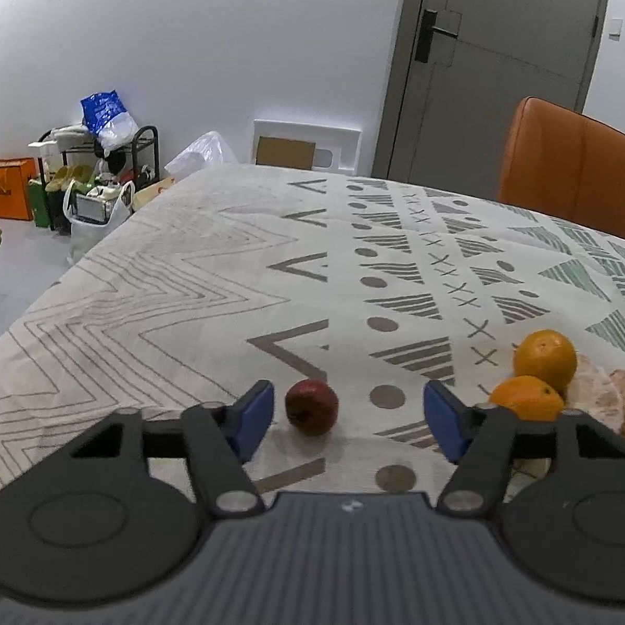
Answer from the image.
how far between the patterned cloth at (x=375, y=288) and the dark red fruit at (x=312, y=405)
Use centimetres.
About 11.8 cm.
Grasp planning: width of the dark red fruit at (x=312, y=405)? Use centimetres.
About 2.3 cm.
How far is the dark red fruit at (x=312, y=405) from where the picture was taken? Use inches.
About 6.4 in.
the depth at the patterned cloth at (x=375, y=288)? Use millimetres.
About 262 mm.
